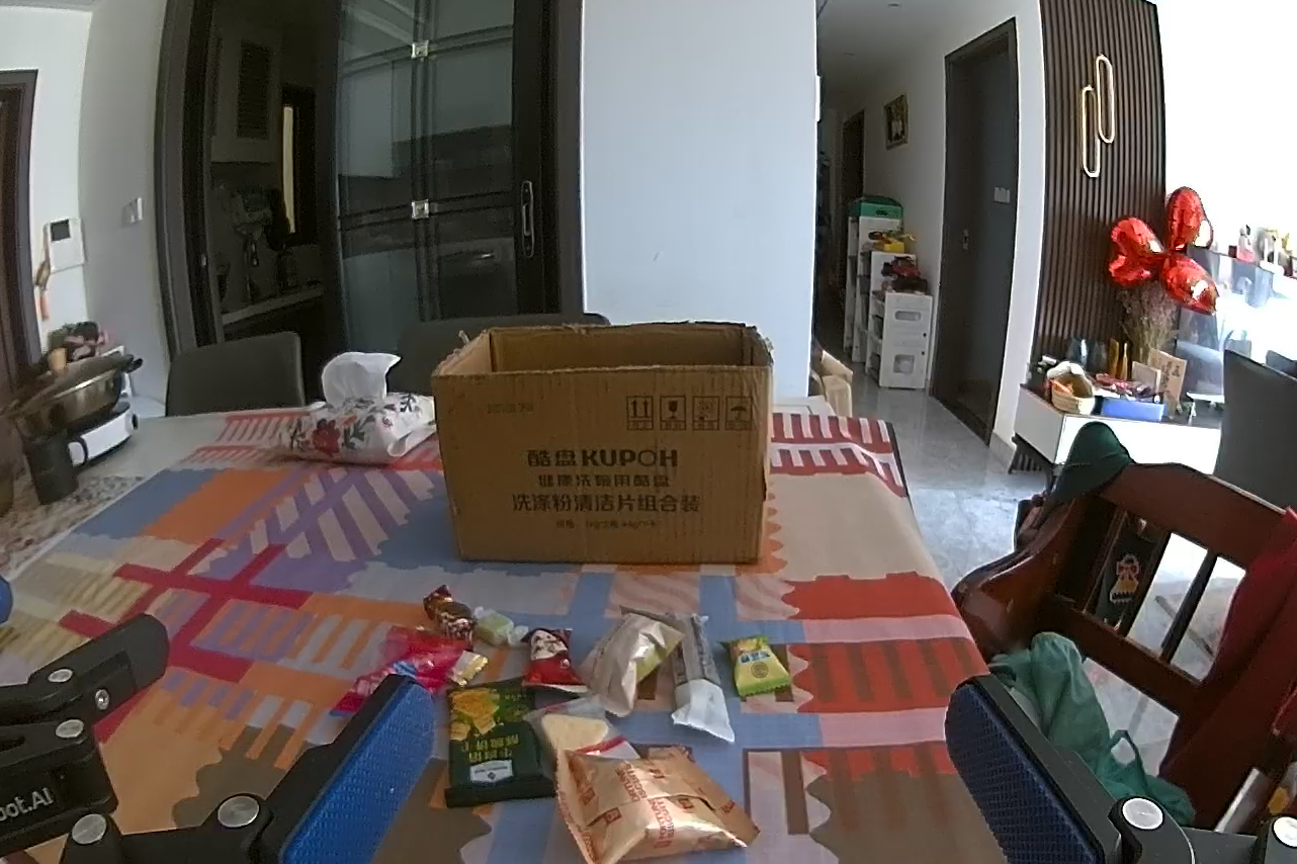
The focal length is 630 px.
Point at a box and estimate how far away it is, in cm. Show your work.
Location: (583, 441)
Edge pixels: (440, 444), (768, 444)
Apparent span = 768 − 440 = 328 px
Physical span ≈ 22.8 cm
Distance from the camera = focal length × physical span ÷ apparent span = 630 × 22.8 ÷ 328 = 43.8 cm
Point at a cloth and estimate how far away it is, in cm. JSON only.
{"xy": [1044, 674], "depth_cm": 46.7}
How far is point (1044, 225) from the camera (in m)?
2.077
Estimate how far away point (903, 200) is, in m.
3.805
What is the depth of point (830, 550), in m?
0.476
